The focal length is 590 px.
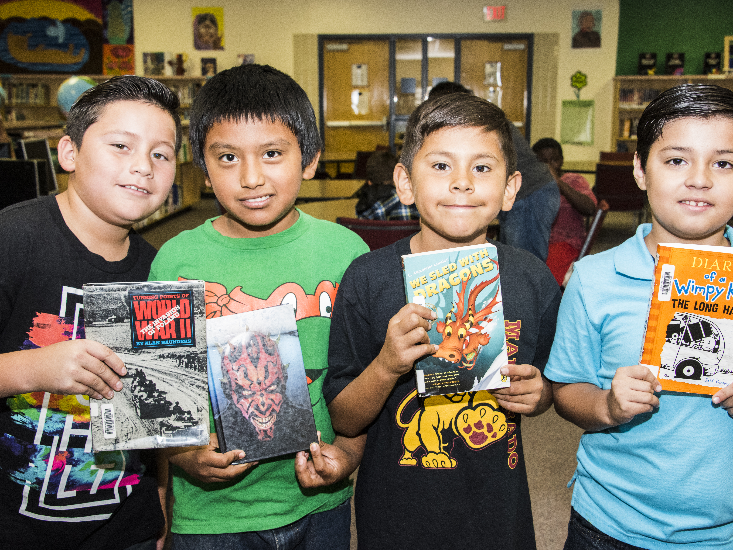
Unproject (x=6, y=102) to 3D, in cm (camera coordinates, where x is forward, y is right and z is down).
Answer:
(1042, -618, -297)

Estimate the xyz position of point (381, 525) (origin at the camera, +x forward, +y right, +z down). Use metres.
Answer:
(1.05, 0.03, 0.44)

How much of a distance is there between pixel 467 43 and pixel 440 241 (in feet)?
33.4

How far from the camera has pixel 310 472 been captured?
3.35 ft

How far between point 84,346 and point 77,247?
0.25 meters

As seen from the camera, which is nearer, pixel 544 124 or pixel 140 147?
pixel 140 147

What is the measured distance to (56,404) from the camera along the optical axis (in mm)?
1081

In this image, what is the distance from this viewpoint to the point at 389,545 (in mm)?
1047

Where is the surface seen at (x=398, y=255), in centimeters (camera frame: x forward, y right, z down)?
(108, 6, -4)

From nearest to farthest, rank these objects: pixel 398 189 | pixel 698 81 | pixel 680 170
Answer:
1. pixel 680 170
2. pixel 398 189
3. pixel 698 81

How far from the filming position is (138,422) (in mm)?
933

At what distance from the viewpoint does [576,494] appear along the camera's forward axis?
1.11 metres

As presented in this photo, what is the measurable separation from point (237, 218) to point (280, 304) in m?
0.19

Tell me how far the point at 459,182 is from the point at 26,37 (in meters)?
11.7

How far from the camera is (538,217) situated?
12.2 ft

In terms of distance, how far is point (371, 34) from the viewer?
1023 centimetres

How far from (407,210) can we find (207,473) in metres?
2.31

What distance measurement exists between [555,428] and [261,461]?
2.26 meters

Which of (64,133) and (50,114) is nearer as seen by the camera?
(64,133)

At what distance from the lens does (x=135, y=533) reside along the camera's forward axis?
1135 millimetres

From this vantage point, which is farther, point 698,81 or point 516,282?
point 698,81

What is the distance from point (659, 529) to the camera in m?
0.97

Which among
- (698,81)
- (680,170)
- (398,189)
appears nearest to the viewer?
(680,170)
